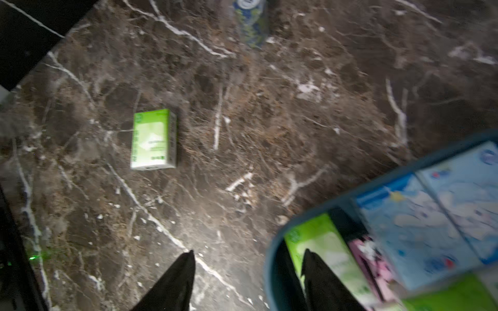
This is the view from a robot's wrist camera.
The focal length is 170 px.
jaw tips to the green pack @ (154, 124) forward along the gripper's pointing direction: 0.160m
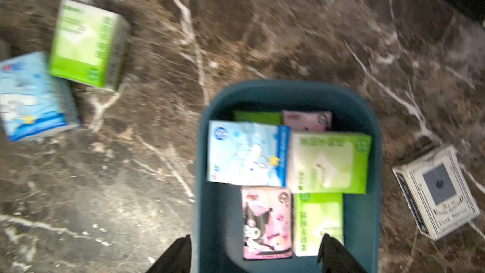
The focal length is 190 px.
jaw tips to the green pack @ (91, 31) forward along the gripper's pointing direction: 0.148m
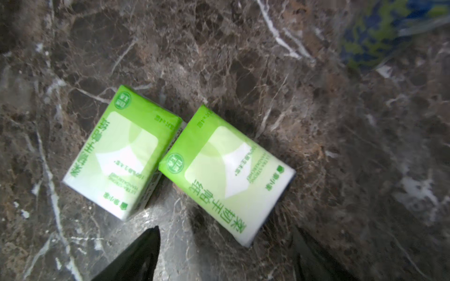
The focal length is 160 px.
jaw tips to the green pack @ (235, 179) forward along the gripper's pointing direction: 0.014m
